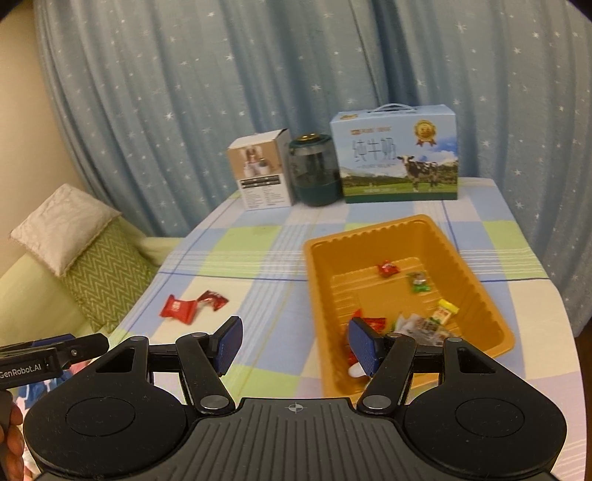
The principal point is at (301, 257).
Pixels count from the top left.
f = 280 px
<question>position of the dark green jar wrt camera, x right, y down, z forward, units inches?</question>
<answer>(1.6, -8.8, 24.1)</answer>
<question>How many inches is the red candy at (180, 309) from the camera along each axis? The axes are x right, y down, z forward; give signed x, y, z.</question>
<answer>(-8.1, 3.8, 18.1)</answer>
